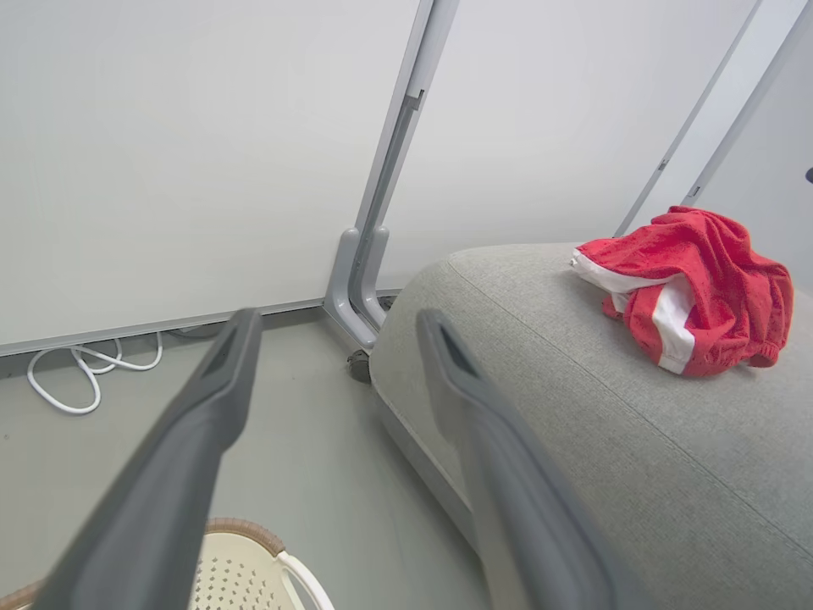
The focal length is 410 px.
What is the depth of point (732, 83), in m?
1.082
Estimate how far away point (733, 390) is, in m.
0.366
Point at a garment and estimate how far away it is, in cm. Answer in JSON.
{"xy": [700, 295], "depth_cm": 36.4}
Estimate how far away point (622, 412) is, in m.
0.355
